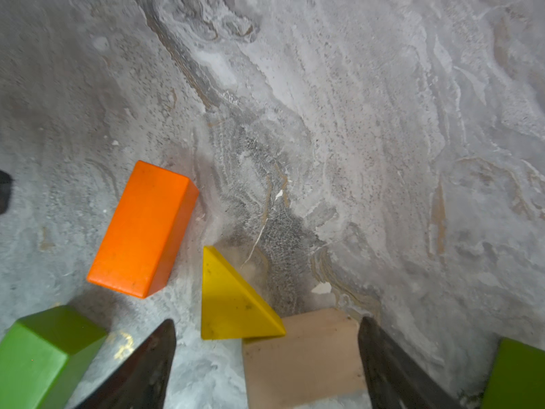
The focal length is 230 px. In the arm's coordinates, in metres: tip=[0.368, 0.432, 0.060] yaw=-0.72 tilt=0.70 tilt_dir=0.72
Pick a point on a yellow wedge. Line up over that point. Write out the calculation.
Yellow wedge: at (230, 301)
Where the gripper would land: (267, 322)
Offset right in the image ≈ -0.019 m
Offset up in the image ≈ 0.009 m
Image right, in the arm's axes = (cos(yaw), sin(yaw)) = (cos(-0.72), sin(-0.72)) = (0.752, -0.659)
Image up, in the arm's axes = (-sin(yaw), cos(yaw)) = (0.659, 0.752)
Move = offset right * image right + offset up * image up = -0.019 * (0.752, -0.659) + 0.009 * (0.659, 0.752) = (-0.008, 0.019) m
New position = tip + move = (0.368, 0.432) + (-0.008, 0.019) = (0.360, 0.451) m
Length of the move = sqrt((-0.008)^2 + 0.019^2) = 0.021 m
Lined up before the move (within 0.02 m)? 0.021 >= 0.02, so no
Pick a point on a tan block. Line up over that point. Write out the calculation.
Tan block: at (305, 358)
Where the gripper would land: (267, 322)
Offset right in the image ≈ 0.018 m
Offset up in the image ≈ -0.015 m
Image right, in the arm's axes = (cos(yaw), sin(yaw)) = (cos(-0.72), sin(-0.72)) = (0.752, -0.659)
Image up, in the arm's axes = (-sin(yaw), cos(yaw)) = (0.659, 0.752)
Move = offset right * image right + offset up * image up = 0.018 * (0.752, -0.659) + (-0.015) * (0.659, 0.752) = (0.004, -0.023) m
New position = tip + move = (0.368, 0.432) + (0.004, -0.023) = (0.372, 0.409) m
Length of the move = sqrt(0.004^2 + (-0.023)^2) = 0.023 m
Lined up before the move (within 0.02 m)? 0.023 >= 0.02, so no
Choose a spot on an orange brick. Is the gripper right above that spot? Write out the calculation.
Orange brick: at (142, 226)
Where the gripper would land: (267, 322)
Offset right in the image ≈ -0.062 m
Offset up in the image ≈ 0.042 m
Image right, in the arm's axes = (cos(yaw), sin(yaw)) = (cos(-0.72), sin(-0.72)) = (0.752, -0.659)
Image up, in the arm's axes = (-sin(yaw), cos(yaw)) = (0.659, 0.752)
Move = offset right * image right + offset up * image up = -0.062 * (0.752, -0.659) + 0.042 * (0.659, 0.752) = (-0.019, 0.072) m
New position = tip + move = (0.368, 0.432) + (-0.019, 0.072) = (0.349, 0.504) m
Length of the move = sqrt((-0.019)^2 + 0.072^2) = 0.074 m
Lined up (within 0.02 m)? 0.074 >= 0.02, so no
